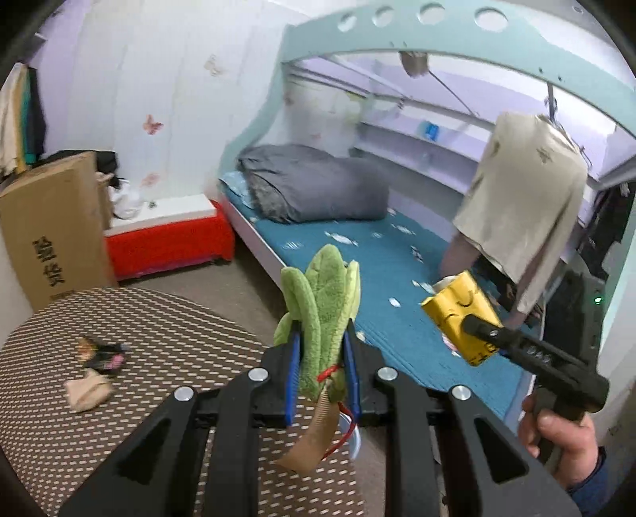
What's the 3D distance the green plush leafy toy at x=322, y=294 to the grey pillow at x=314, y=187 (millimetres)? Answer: I'd say 1196 millimetres.
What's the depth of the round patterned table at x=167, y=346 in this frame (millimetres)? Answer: Around 255 millimetres.
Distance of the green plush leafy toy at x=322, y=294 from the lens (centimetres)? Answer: I'd say 12.3 centimetres.
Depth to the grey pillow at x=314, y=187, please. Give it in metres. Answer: Looks like 1.241 metres.
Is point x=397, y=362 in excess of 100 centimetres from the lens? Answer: nope
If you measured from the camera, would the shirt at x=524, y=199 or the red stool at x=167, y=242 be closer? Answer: Pretty sure it's the shirt.
